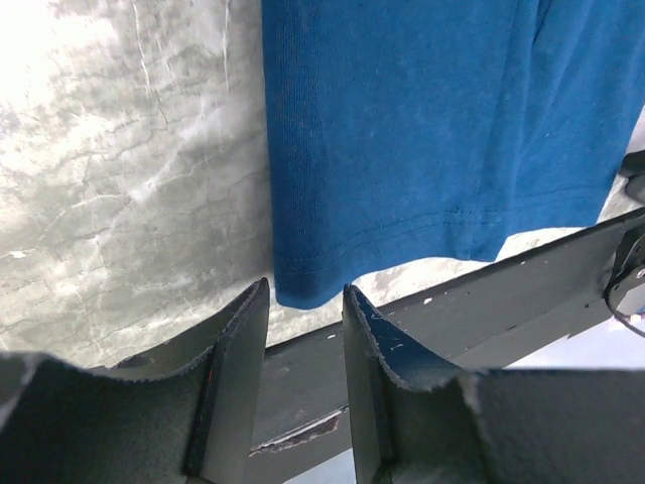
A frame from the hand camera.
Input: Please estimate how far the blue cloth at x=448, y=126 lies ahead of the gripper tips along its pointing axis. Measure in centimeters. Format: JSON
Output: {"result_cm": 6}
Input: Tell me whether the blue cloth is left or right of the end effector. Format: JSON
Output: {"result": "right"}
